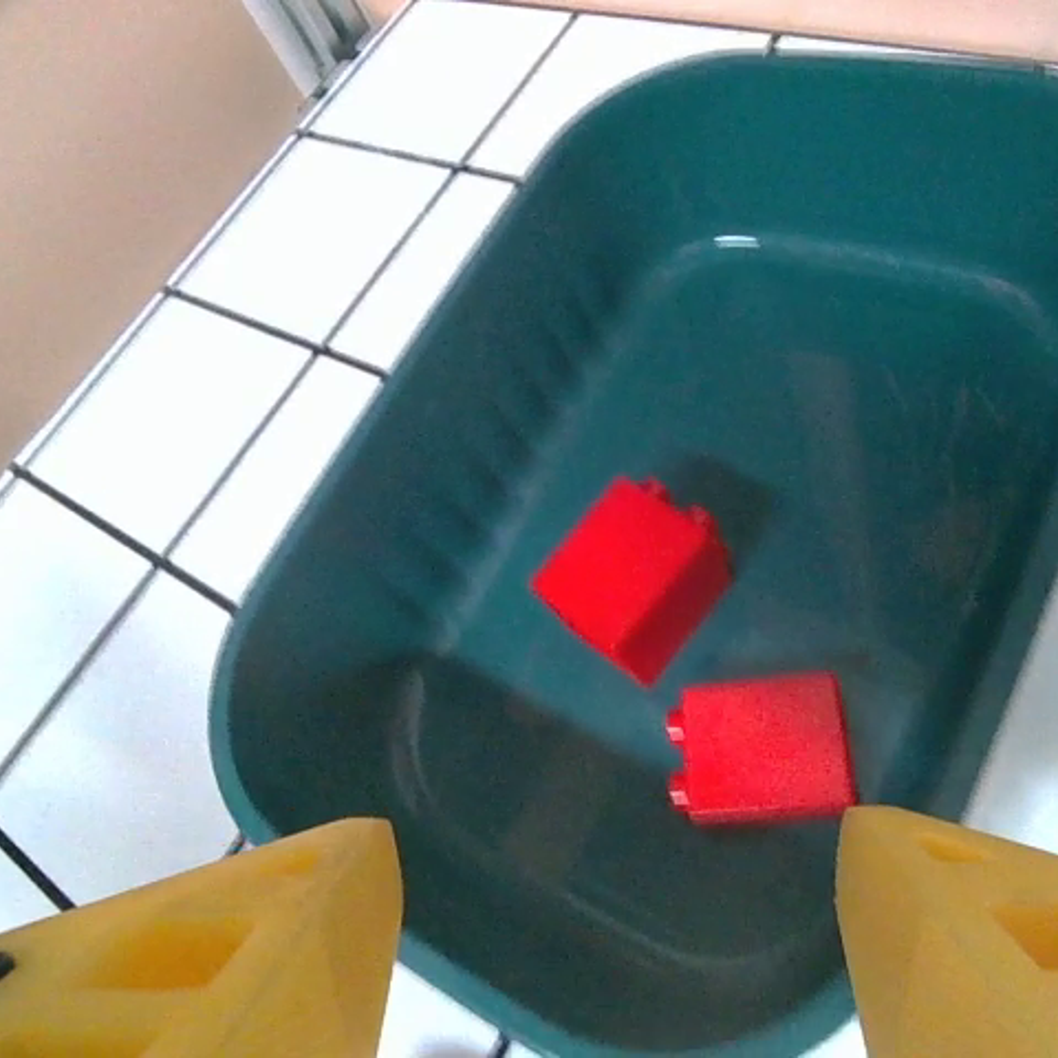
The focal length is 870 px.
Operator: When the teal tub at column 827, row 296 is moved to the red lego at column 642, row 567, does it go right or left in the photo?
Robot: Left.
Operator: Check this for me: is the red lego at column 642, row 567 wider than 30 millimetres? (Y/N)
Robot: Y.
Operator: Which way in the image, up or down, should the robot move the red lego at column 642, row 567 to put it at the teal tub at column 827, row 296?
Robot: Up.
